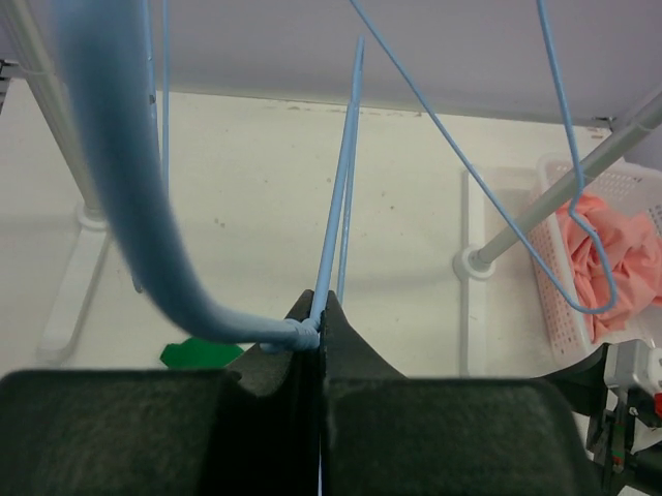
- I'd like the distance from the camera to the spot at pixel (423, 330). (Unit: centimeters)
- Looks like 56.9 cm.
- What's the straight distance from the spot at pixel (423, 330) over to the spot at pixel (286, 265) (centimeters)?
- Approximately 21.4 cm.
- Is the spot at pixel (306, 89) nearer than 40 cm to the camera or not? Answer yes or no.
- No.
